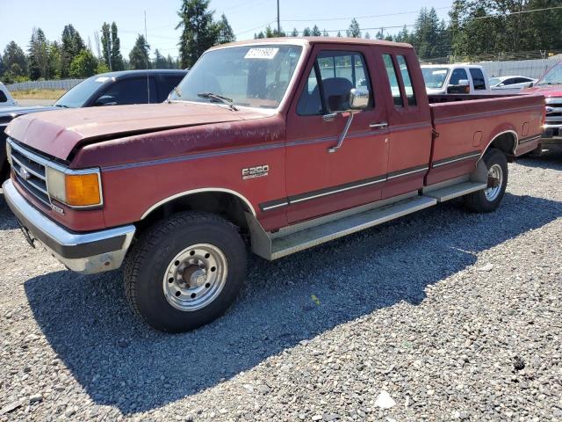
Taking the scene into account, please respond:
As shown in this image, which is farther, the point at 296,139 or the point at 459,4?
the point at 459,4

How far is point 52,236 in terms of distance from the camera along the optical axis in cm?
297

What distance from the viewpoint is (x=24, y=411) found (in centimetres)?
263

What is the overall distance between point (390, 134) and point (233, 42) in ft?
6.07

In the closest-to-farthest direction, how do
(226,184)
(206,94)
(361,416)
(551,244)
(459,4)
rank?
(361,416), (226,184), (206,94), (551,244), (459,4)

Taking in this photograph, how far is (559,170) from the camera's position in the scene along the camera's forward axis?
8.73 meters

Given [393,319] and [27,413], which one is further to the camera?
[393,319]

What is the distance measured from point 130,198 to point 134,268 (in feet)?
1.66

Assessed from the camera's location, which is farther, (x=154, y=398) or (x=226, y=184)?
(x=226, y=184)

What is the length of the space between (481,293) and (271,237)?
190 centimetres

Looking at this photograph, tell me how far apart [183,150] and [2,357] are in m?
1.88

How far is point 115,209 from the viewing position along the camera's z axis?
2.90 m

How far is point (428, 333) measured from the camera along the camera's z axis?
3391 millimetres

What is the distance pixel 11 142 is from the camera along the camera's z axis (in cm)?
389

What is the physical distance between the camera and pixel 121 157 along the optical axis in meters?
2.84

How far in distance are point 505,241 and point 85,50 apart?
8037cm

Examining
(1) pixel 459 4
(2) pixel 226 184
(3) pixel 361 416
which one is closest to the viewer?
(3) pixel 361 416

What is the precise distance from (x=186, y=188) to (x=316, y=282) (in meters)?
1.66

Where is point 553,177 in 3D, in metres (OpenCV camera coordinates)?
(4.94, -0.61, 8.25)

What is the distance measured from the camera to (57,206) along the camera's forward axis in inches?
119

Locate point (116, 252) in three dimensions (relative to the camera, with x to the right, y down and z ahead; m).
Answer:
(-1.07, 0.27, 2.96)

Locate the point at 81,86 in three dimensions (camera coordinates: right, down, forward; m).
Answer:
(-3.41, -2.12, 7.76)

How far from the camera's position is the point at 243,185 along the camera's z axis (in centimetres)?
345
